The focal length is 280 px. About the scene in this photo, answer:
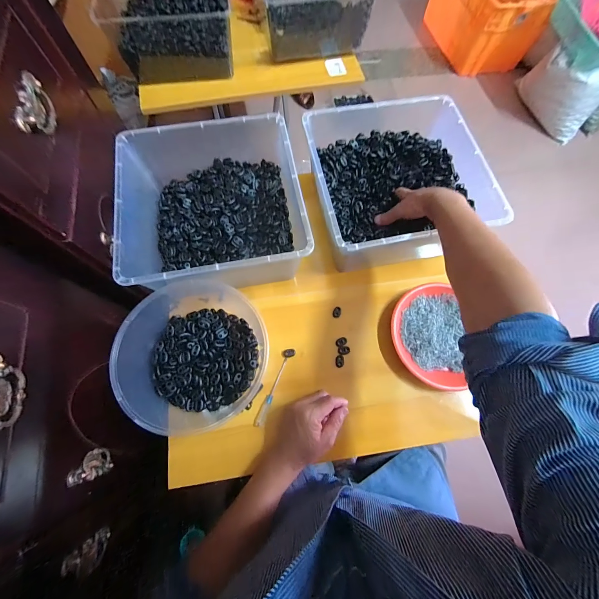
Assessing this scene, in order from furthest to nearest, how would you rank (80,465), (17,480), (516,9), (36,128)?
(516,9) > (80,465) > (36,128) > (17,480)

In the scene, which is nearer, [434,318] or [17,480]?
[17,480]

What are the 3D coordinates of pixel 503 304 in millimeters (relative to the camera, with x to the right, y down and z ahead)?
(222, 6, 301)

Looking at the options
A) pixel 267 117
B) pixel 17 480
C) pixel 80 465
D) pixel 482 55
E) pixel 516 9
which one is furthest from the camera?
pixel 482 55

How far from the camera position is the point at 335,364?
0.507m

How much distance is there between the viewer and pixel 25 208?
1.057ft

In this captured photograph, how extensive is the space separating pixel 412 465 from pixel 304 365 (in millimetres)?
292

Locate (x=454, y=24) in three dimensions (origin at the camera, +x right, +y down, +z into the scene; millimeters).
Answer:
(808, -1429, 1433)

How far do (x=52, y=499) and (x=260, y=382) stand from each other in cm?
30.0

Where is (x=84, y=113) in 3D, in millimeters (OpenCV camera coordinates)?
(-367, -318, 470)

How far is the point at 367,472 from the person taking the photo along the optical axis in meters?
0.530

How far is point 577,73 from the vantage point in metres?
1.183

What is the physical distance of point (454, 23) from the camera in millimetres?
1435

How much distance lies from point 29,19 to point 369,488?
0.898 metres

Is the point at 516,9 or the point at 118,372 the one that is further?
the point at 516,9

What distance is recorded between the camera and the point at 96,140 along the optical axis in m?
0.490

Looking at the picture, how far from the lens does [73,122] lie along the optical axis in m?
0.437

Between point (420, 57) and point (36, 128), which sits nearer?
point (36, 128)

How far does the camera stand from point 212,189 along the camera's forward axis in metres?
0.547

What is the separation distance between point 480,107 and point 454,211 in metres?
1.557

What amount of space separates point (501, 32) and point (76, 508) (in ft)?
7.320

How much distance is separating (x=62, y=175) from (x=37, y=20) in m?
0.222

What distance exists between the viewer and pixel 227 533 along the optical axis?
0.371m
